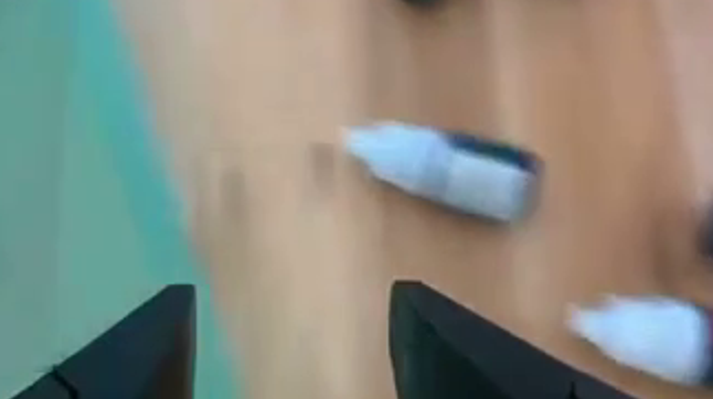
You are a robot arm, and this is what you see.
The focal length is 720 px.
how about the point at x=672, y=159, is it farther than 40 cm from the camera
Write 1 for yes and 0 for no. -> 0
Distance of the point at x=672, y=159 relative to the point at x=179, y=320? (Unit: centimetres) Leave out the unit. -> 15.6
Judging by depth only, is the point at x=179, y=320 nearer to the viewer than the point at x=177, y=166? Write 1 for yes and 0 for no. -> 1
